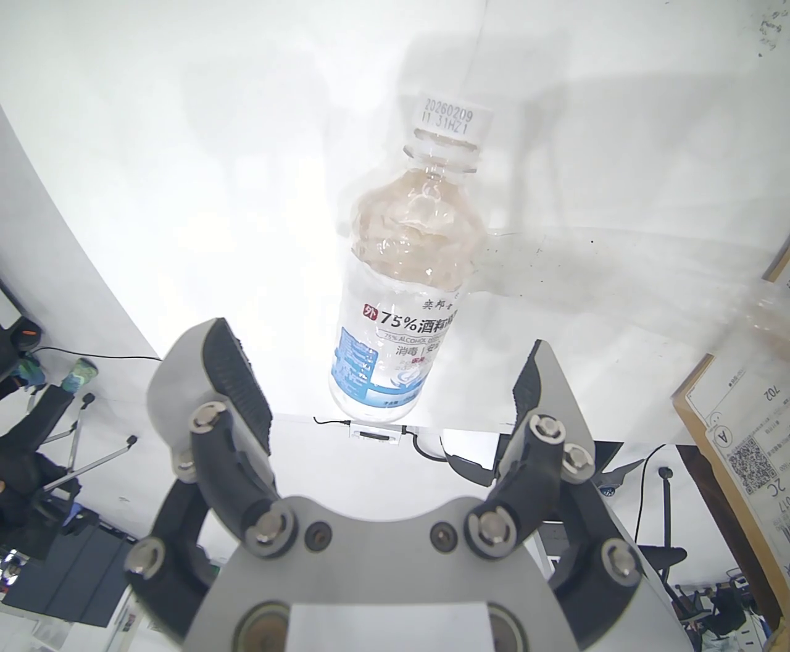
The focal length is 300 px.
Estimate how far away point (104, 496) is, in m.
2.87
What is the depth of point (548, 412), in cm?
9.4
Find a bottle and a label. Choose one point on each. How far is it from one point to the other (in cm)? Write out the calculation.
Bottle: at (418, 236), depth ≈ 12.5 cm
Label: at (393, 326), depth ≈ 14.1 cm
Offset in the image plane ≈ 4.0 cm
Depth offset = 14.1 - 12.5 = 1.6 cm
Straight-line distance = √(offset in the image plane² + depth offset²) = √(4.0² + 1.6²) = 4.3 cm
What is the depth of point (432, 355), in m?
0.16
